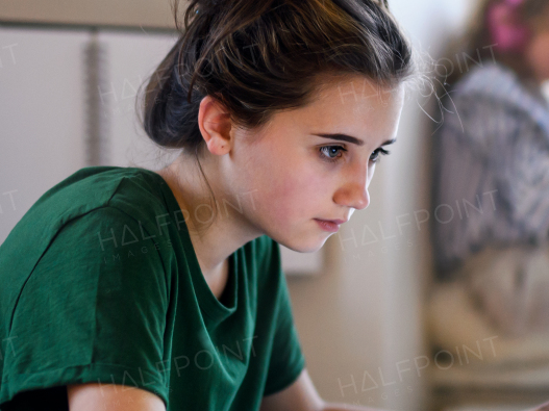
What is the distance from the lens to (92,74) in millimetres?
1759

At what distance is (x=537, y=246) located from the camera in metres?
1.87

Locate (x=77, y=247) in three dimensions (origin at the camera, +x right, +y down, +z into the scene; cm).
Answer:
(-18, 4, 89)

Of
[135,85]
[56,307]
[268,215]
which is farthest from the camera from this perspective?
[135,85]

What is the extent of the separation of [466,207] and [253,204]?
3.16 feet

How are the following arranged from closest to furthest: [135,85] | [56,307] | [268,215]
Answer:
[56,307], [268,215], [135,85]

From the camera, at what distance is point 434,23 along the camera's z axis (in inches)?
75.6

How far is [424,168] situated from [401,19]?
0.32 meters

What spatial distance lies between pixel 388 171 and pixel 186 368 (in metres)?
0.87

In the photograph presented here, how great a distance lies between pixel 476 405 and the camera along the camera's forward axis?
1.98m

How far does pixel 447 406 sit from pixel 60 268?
1308 millimetres

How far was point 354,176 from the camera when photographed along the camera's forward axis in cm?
100

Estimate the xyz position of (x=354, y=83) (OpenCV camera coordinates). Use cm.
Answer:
(8, -13, 99)

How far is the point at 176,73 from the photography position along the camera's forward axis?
1.11m

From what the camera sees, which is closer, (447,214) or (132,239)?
(132,239)

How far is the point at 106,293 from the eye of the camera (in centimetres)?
86

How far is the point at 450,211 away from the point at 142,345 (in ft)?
3.86

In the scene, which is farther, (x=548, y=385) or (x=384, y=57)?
(x=548, y=385)

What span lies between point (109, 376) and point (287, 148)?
0.31 meters

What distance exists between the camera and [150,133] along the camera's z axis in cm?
119

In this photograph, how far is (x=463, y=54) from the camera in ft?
6.38

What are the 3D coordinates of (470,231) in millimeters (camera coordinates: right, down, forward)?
(395, 52, 1916)
